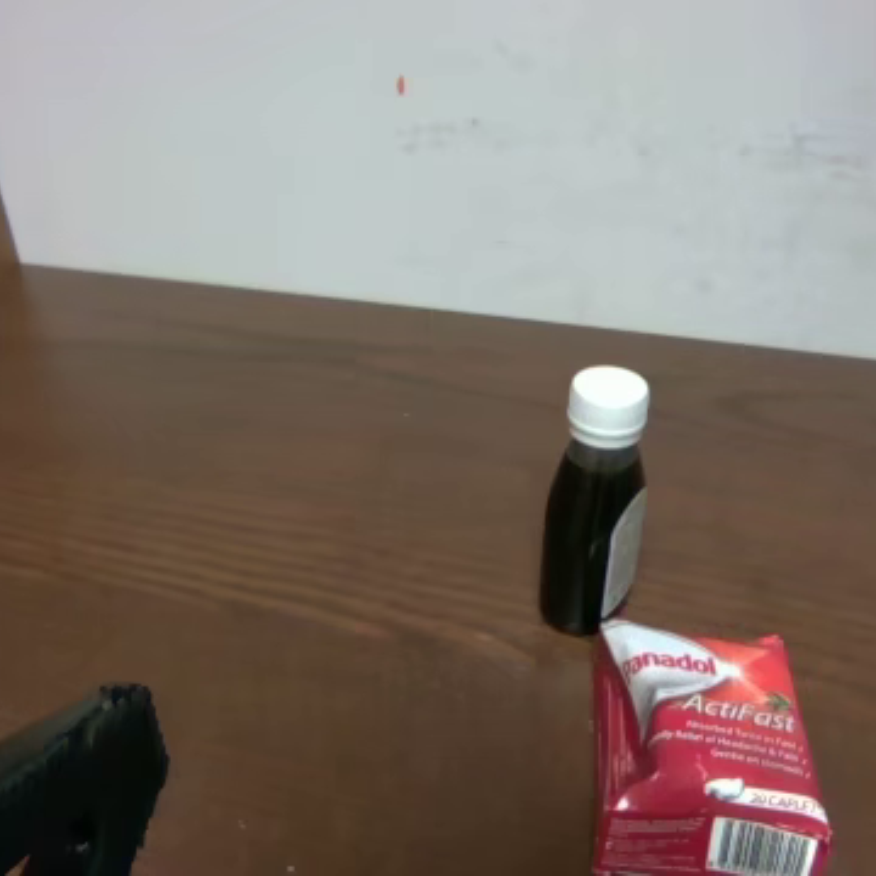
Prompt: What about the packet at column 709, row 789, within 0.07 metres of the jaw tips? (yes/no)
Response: No.

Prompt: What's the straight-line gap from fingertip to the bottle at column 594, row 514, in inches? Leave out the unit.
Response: 8.6

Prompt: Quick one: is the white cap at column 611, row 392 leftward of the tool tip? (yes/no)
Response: No.

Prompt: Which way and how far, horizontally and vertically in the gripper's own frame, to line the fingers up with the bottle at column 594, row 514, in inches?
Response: right by 1.2 / down by 3.6

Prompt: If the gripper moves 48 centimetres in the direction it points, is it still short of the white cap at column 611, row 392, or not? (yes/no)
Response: No.

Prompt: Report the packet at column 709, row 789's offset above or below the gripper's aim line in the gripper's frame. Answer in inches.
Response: down by 5.0

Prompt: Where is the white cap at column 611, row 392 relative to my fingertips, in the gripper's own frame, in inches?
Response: right by 1.4 / down by 1.6 / forward by 7.9

